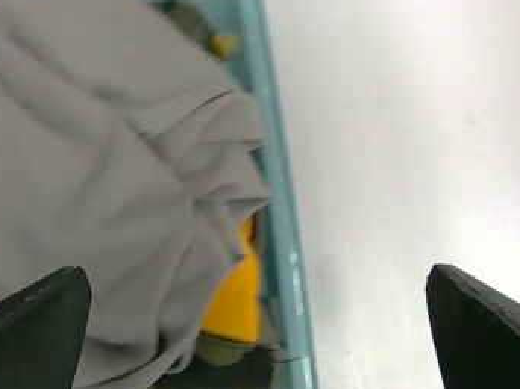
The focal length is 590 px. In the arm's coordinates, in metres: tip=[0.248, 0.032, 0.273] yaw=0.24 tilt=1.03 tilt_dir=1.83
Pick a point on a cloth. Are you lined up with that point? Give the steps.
Cloth: at (43, 130)
Spot straight below the gripper: (273, 292)
Error right in the image ≈ -0.099 m
Error up in the image ≈ 0.070 m
Image right, in the arm's axes = (cos(yaw), sin(yaw)) = (cos(0.24), sin(0.24)) = (0.971, 0.238)
Image up, in the arm's axes = (-sin(yaw), cos(yaw)) = (-0.238, 0.971)
Move = error right × image right + error up × image up = -0.099 × (0.971, 0.238) + 0.070 × (-0.238, 0.971) = (-0.113, 0.044) m
Target = tip + move = (0.248, 0.032) + (-0.113, 0.044) = (0.135, 0.076) m
Length of the move = √((-0.113)² + 0.044²) = 0.121 m
Lined up (within 0.02 m)? 0.121 ≥ 0.02, so no
